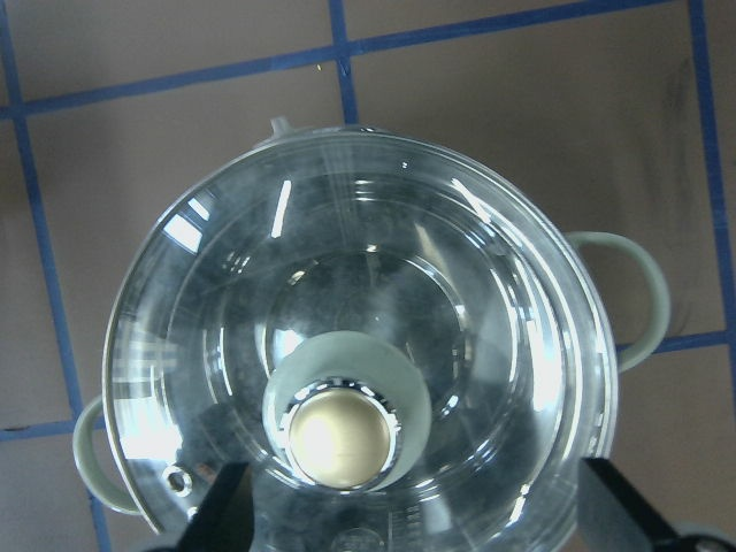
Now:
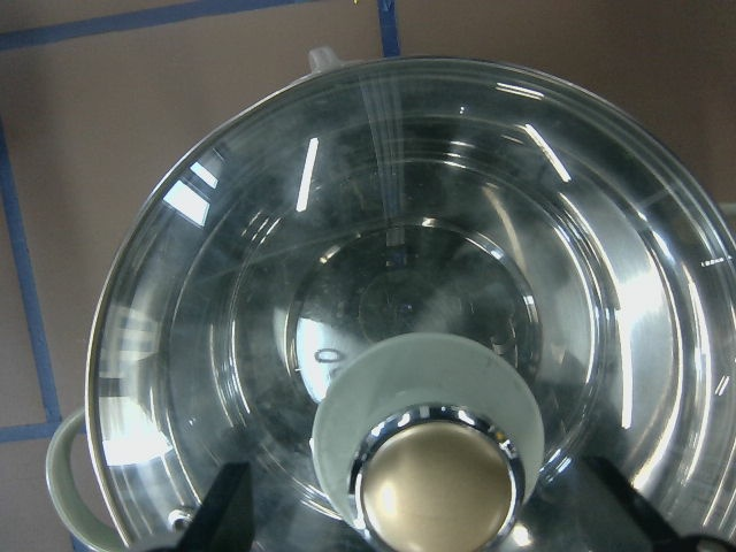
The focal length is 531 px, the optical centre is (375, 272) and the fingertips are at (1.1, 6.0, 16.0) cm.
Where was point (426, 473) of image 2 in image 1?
[334, 423]
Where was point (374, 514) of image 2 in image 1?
[296, 447]
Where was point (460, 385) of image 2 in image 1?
[365, 367]
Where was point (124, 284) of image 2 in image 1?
[131, 301]
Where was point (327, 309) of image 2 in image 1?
[296, 319]
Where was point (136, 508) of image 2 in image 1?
[140, 469]
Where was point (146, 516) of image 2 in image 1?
[147, 475]
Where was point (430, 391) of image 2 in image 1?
[344, 369]
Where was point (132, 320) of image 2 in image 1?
[136, 332]
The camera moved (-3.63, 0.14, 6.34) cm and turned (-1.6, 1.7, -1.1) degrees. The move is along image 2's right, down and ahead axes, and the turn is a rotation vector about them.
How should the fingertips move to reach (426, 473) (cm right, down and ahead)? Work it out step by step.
Same point in image 1: (334, 423)
Lens distortion: small
Without the rotation = (334, 423) rotated by (1.6, -1.7, 1.1) degrees = (316, 407)
Shift in x = 316 − 426 = -110 px
Pixels from centre = 316 − 375 = -59 px
Depth = (focal length × move right − pixels from centre × move ahead) ÷ shift = (531 × (-3.63) − (-59) × 6.34) ÷ (-110) = (-1927.53 − (-374.06)) ÷ (-110) = -1553.47 ÷ (-110) = 14.1 cm
Right of the camera = (x − centre x) × depth ÷ focal length = (426 − 375) × 14.1 ÷ 531 = 1.4 cm
Down from the camera = (y − centre y) × depth ÷ focal length = (473 − 272) × 14.1 ÷ 531 = 5.3 cm
Offset = (right, down, depth) − fingertips = (1.4, 5.3, 14.1) − (1.1, 6.0, 16.0) = (0.3, -0.7, -1.9) cm
Between the fingers? yes
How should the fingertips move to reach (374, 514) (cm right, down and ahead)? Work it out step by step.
Same point in image 1: (296, 447)
Lens distortion: small
Without the rotation = (296, 447) rotated by (1.6, -1.7, 1.1) degrees = (277, 430)
Shift in x = 277 − 374 = -97 px
Pixels from centre = 277 − 375 = -98 px
Depth = (focal length × move right − pixels from centre × move ahead) ÷ shift = (531 × (-3.63) − (-98) × 6.34) ÷ (-97) = (-1927.53 − (-621.32)) ÷ (-97) = -1306.21 ÷ (-97) = 13.5 cm
Right of the camera = (x − centre x) × depth ÷ focal length = (374 − 375) × 13.5 ÷ 531 = 0.0 cm
Down from the camera = (y − centre y) × depth ÷ focal length = (514 − 272) × 13.5 ÷ 531 = 6.2 cm
Offset = (right, down, depth) − fingertips = (0.0, 6.2, 13.5) − (1.1, 6.0, 16.0) = (-1.1, 0.2, -2.5) cm
Between the fingers? yes
